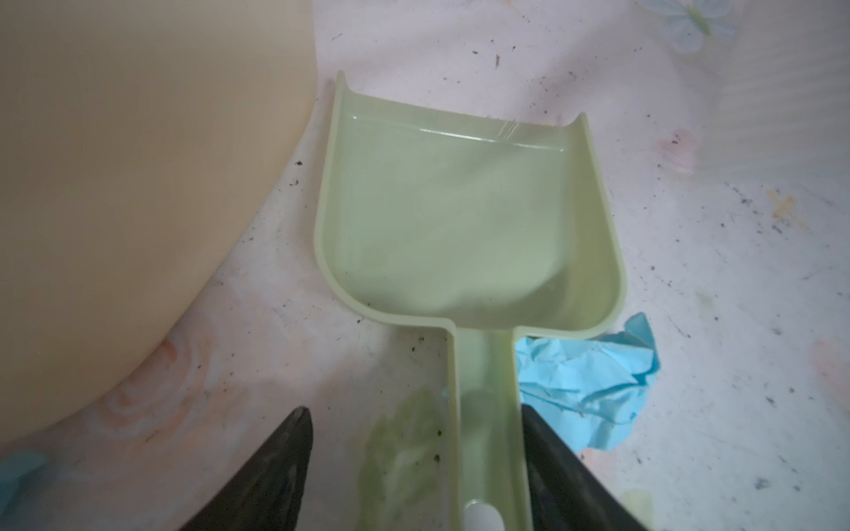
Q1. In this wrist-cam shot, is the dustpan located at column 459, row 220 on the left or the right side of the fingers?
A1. right

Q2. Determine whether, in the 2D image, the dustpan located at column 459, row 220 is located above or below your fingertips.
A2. above

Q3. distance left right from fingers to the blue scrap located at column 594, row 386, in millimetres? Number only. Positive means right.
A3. 66

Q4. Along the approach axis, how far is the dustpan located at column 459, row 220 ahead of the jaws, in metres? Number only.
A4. 0.071

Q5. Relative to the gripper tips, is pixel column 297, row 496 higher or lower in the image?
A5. lower

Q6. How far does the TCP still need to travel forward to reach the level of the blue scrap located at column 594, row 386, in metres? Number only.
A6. 0.014

